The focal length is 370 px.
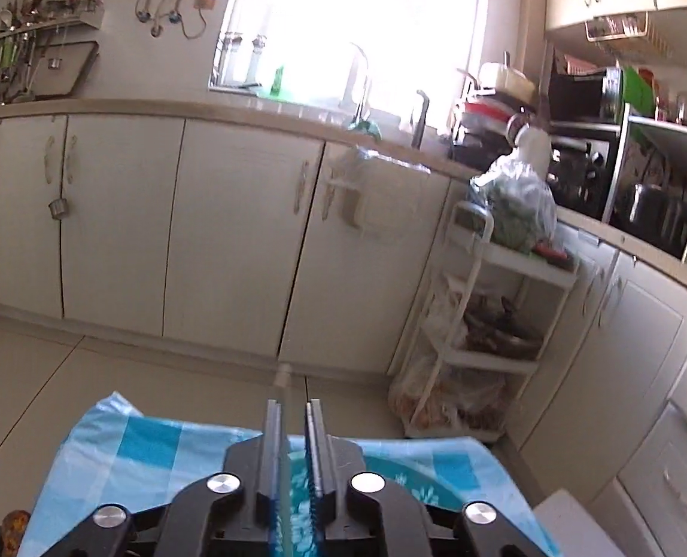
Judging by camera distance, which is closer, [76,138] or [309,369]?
[76,138]

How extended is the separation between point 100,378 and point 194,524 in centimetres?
108.8

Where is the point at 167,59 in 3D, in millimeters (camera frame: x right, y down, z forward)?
(-667, -925, 1185)

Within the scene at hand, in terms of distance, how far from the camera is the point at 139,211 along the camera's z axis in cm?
89.5

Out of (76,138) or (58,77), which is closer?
(76,138)

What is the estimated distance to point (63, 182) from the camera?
0.813 meters

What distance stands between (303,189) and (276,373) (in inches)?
23.23

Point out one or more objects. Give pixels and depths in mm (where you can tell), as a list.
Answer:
- blurred chopstick (286, 527)
- white shelf trolley (480, 348): 925 mm

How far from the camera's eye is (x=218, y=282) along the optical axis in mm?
1007

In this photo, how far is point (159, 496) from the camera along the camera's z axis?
240 mm

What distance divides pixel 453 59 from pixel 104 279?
1678mm

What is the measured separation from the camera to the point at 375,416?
108.5 cm

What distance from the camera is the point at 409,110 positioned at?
1.478 metres

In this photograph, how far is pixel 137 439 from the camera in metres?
0.284

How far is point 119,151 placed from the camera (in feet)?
2.709

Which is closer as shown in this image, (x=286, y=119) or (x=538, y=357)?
(x=286, y=119)

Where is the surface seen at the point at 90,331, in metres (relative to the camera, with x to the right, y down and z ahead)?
(-0.831, 0.162, 0.998)

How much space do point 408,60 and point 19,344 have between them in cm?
186.7
